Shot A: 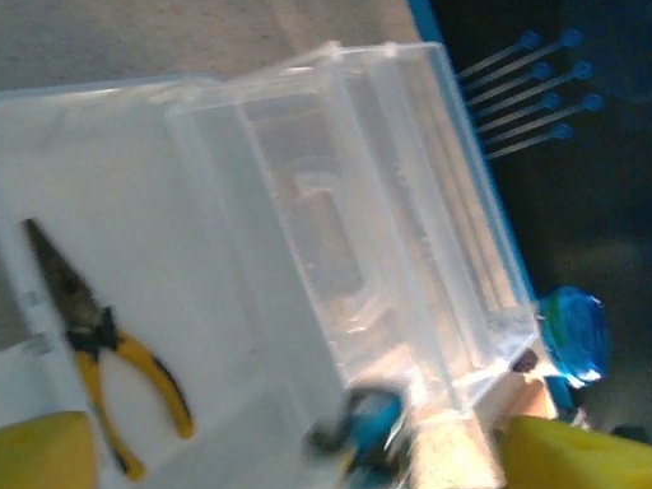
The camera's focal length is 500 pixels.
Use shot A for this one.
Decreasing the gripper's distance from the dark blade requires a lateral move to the left.
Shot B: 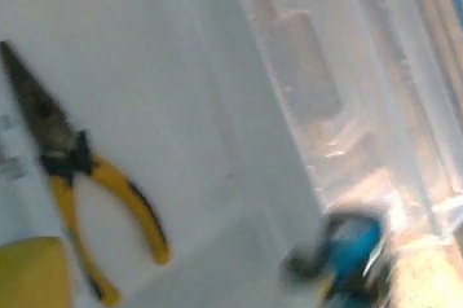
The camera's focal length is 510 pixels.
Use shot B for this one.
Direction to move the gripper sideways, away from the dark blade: right.
